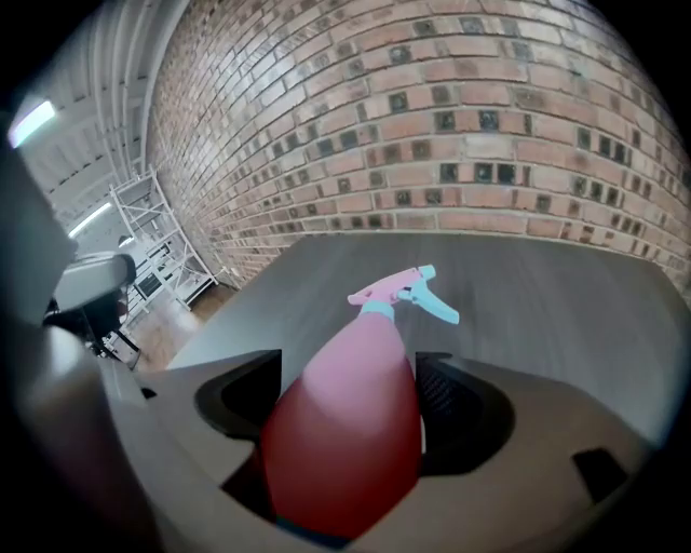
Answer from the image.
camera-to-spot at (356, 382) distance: 2.5 inches.
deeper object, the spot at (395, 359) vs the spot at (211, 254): The spot at (211, 254).
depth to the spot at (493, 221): 12.8 inches.
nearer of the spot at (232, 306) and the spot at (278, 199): The spot at (232, 306).
